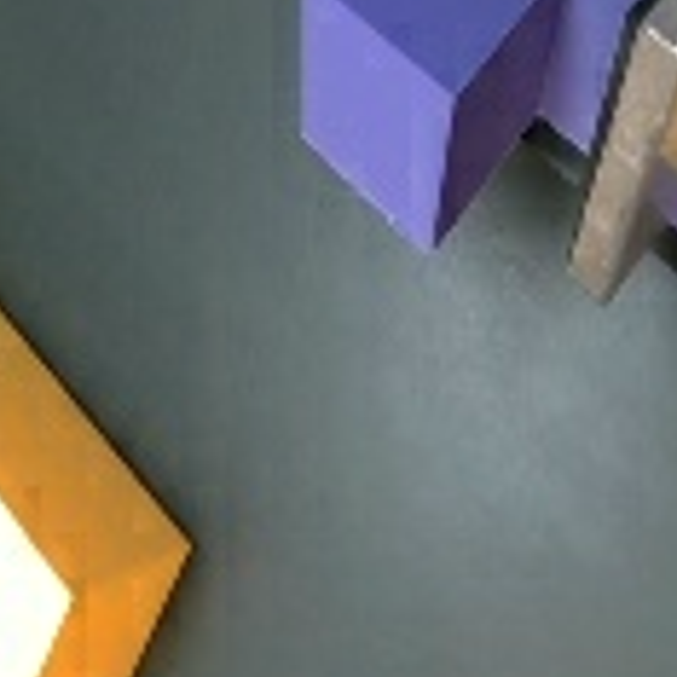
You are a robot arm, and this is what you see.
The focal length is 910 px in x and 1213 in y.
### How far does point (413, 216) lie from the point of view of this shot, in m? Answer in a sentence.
Measured from the camera, point (413, 216) is 0.15 m away.

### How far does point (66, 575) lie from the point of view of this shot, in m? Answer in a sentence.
Measured from the camera, point (66, 575) is 0.21 m away.

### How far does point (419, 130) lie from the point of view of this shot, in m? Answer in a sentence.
Measured from the camera, point (419, 130) is 0.14 m away.

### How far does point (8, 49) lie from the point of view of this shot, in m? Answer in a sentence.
Measured from the camera, point (8, 49) is 0.28 m away.

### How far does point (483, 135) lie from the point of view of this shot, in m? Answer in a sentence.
Measured from the camera, point (483, 135) is 0.15 m away.

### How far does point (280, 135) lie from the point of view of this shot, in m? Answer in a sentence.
Measured from the camera, point (280, 135) is 0.25 m away.

